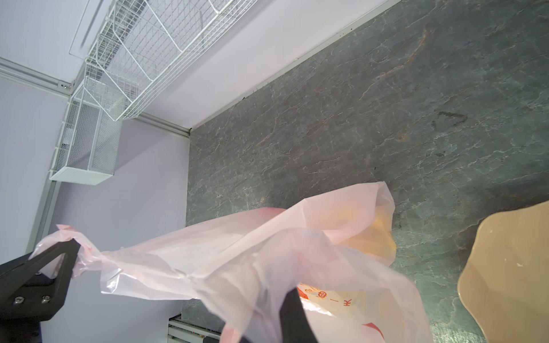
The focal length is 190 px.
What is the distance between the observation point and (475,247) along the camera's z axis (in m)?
0.268

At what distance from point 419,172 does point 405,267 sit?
166 millimetres

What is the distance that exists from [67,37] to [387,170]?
2.698ft

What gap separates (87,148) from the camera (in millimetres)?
537

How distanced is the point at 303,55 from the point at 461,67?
0.382m

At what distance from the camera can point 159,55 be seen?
0.552 m

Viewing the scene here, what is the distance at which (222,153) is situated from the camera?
2.408 feet

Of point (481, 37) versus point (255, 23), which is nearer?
point (481, 37)

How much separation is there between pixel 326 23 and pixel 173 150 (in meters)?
0.776

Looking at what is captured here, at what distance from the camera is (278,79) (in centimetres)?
63.3

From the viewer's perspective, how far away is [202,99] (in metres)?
0.754

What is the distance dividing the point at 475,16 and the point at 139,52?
77.7cm

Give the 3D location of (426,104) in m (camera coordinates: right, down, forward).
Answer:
(0.294, -0.113, 0.380)

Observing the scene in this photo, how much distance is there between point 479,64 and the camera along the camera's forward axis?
1.130ft

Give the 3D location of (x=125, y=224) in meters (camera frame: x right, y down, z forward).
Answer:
(-0.546, 0.198, 0.690)

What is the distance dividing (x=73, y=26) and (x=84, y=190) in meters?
0.441

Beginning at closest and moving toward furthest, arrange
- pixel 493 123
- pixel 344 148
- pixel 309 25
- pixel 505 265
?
pixel 505 265
pixel 493 123
pixel 344 148
pixel 309 25

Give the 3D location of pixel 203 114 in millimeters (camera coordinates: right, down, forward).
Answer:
(-321, -206, 841)

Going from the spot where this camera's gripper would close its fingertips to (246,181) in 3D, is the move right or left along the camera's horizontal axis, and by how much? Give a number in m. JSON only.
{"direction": "left", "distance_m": 0.100}

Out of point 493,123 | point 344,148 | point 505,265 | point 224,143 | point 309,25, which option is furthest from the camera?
point 224,143

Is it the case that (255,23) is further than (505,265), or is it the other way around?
(255,23)

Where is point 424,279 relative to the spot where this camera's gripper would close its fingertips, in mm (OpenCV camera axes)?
(255, 135, 238)

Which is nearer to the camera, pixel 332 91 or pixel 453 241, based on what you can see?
pixel 453 241

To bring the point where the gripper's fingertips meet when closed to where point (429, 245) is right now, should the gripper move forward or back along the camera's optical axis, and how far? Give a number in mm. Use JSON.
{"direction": "forward", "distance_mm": 243}

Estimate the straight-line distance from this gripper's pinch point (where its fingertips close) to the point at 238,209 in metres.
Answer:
0.553

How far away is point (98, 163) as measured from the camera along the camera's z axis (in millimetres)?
540

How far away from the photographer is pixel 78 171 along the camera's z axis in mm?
514
